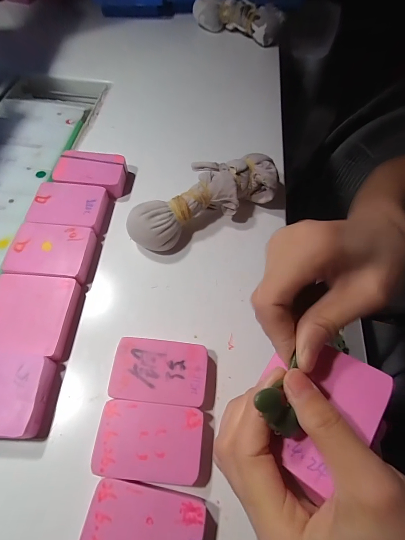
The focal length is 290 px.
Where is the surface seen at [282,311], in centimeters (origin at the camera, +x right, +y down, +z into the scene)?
(4.0, 2.1, 14.4)

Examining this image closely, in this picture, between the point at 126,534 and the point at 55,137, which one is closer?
the point at 126,534

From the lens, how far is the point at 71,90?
441 mm

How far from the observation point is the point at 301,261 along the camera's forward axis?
140mm

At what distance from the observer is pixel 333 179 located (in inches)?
31.22

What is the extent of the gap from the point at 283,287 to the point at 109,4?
0.638 m

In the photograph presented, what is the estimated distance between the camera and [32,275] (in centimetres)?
25.3

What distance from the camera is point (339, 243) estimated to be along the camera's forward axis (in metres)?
0.140

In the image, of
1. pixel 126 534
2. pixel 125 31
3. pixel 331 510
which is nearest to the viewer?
pixel 331 510

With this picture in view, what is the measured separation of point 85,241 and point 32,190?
0.104m

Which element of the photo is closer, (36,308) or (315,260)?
(315,260)

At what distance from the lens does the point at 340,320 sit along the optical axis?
14.8 cm

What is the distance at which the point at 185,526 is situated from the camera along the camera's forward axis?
176 mm

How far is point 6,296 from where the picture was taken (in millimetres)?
244

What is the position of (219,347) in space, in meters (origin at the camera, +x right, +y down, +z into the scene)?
(0.014, 0.066, 0.246)

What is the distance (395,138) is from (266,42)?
1.388 ft

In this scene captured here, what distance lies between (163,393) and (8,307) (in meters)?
0.147

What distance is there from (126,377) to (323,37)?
780 millimetres

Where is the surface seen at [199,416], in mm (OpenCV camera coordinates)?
(-2, 104, 206)

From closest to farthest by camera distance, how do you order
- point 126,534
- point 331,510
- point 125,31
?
point 331,510 → point 126,534 → point 125,31

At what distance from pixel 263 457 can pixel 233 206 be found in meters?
0.218

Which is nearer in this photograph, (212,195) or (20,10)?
(212,195)

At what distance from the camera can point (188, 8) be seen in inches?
21.41
